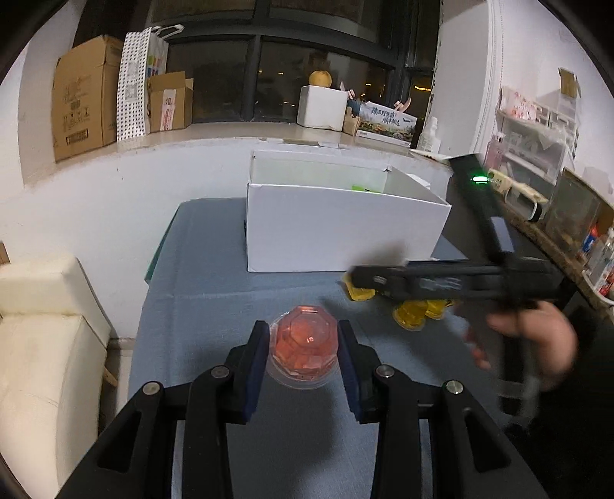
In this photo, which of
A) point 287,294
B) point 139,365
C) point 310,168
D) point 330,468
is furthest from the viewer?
point 310,168

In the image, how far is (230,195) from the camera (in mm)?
515

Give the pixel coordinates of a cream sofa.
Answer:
(42, 345)

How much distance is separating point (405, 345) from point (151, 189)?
573mm

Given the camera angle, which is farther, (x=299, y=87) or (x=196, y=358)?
(x=299, y=87)

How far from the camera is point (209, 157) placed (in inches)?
17.69

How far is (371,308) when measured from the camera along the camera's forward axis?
27.9 centimetres

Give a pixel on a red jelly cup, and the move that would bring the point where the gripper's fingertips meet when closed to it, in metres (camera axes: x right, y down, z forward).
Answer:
(303, 348), offset (0.001, 0.001, -0.031)

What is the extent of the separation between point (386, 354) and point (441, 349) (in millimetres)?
80

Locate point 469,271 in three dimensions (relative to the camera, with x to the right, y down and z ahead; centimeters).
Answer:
(10.3, 0.4, 12.0)

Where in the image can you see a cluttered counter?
[575, 223]

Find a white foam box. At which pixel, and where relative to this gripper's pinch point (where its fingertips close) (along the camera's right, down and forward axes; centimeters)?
(322, 106), offset (7.7, -65.4, 63.1)

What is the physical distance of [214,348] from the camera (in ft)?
0.687

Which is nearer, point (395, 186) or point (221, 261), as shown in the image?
point (221, 261)

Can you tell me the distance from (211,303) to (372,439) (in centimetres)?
21.7

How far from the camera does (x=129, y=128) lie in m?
0.508

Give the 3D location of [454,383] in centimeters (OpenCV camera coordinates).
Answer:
(5.3, 4.1, 6.2)

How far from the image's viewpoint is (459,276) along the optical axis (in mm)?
124

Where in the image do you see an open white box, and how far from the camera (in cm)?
(345,226), 28.2 cm

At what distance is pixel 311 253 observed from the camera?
0.301 m

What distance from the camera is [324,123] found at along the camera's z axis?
0.811 metres

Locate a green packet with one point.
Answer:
[363,189]

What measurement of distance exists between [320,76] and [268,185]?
82.8 cm
